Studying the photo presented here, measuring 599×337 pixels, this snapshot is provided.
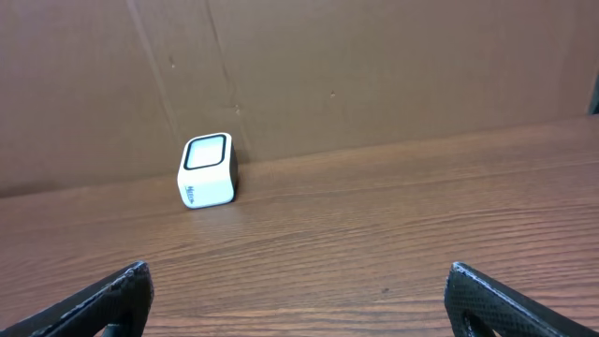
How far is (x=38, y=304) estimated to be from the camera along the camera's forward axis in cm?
37.4

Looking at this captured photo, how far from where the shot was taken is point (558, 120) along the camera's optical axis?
571 millimetres

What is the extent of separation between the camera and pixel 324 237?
1.286ft

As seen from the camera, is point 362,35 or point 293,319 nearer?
point 293,319

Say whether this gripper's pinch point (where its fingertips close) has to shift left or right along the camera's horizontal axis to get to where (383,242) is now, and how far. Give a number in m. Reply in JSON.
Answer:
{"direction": "right", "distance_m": 0.104}

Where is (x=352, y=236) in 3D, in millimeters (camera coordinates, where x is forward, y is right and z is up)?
(384, 70, -88)

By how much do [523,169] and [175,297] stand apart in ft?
1.664

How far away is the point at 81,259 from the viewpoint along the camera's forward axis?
17.41 inches

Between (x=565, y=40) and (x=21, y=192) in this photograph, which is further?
(x=21, y=192)

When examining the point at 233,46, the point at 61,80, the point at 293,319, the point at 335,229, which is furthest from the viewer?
the point at 61,80

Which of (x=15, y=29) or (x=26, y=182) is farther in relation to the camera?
(x=26, y=182)

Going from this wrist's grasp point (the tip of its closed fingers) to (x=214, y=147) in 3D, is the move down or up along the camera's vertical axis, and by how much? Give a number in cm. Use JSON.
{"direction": "up", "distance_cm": 7.0}

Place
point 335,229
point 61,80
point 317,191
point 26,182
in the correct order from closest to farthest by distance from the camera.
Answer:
point 335,229 → point 317,191 → point 61,80 → point 26,182

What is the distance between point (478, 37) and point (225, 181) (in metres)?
0.496

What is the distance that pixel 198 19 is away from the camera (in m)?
0.537

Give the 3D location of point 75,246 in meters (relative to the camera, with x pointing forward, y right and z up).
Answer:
(0.480, -0.354, -0.127)

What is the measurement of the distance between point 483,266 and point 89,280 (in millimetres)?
475

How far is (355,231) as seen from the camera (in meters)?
0.391

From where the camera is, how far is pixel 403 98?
0.574 meters

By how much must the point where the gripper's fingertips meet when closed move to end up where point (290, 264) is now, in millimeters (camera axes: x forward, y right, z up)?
(264, -7, -80)

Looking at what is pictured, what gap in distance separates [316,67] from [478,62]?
0.946 ft

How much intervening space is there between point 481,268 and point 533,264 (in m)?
0.049

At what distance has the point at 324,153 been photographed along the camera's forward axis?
0.629 m

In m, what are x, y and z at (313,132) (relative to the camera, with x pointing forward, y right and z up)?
(0.617, 0.033, 0.070)

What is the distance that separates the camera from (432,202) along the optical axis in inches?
16.40

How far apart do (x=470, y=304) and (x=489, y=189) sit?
0.404 metres

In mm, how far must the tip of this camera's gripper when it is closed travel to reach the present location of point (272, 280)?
265
